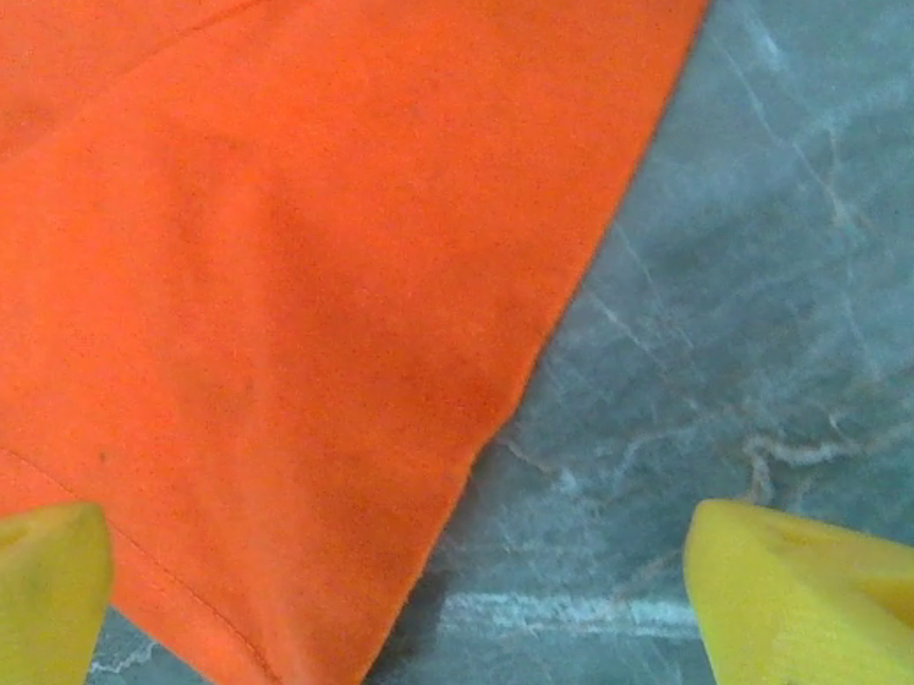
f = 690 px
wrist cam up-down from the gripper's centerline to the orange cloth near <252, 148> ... 3 centimetres up
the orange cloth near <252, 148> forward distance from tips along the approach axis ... 9 centimetres
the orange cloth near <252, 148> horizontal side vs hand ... left
